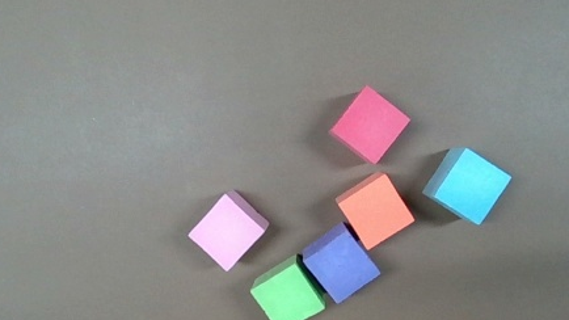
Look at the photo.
To grasp the green cube @ column 285, row 291, the gripper must open about 64 mm.
distance from the purple block @ column 337, row 260 to the orange foam cube @ column 372, row 206 is roughly 70 mm
The estimated depth of the green cube @ column 285, row 291 from the camera is 560 mm.
In reality, the orange foam cube @ column 372, row 206 is 61 mm wide.
